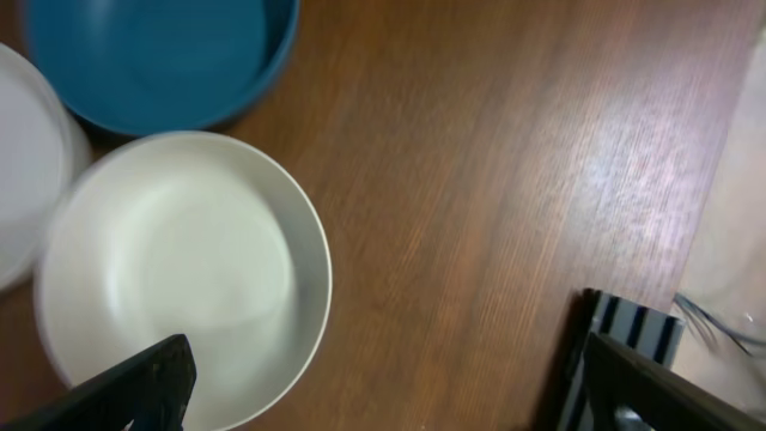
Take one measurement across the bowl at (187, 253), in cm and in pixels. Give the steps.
Actual size ≈ 19.6 cm
Opposite edges: (51, 223), (323, 327)
Apparent size = √((323 - 51)² + (327 - 223)²) = 291 px
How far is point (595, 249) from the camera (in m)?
0.289
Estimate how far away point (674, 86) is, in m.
0.296
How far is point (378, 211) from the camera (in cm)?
30.1
